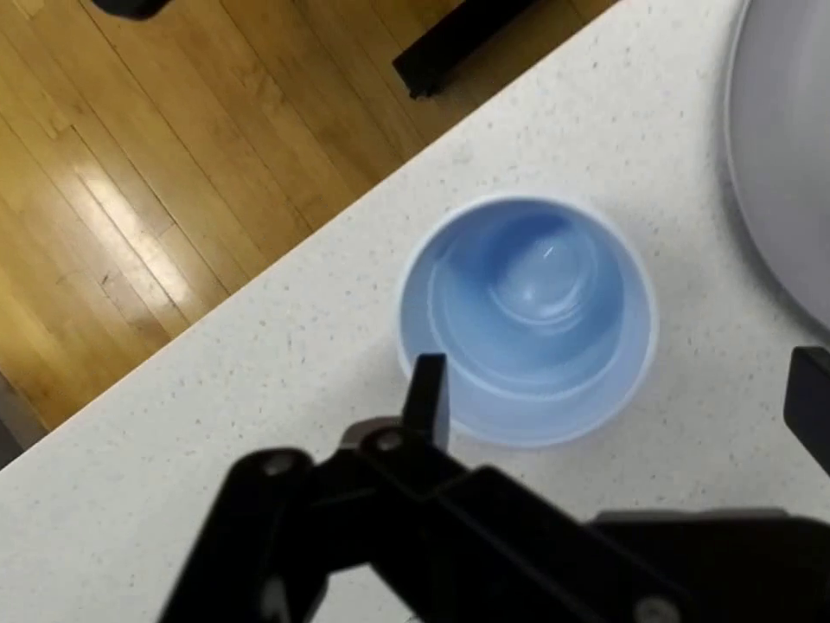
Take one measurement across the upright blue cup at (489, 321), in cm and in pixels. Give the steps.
Physical span ≈ 9.1 cm
Edge pixels: (397, 321), (657, 321)
Span in pixels = 657 - 397 = 260 px
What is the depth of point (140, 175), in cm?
127.8
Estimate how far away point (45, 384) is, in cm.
142.3
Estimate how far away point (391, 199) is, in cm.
33.6
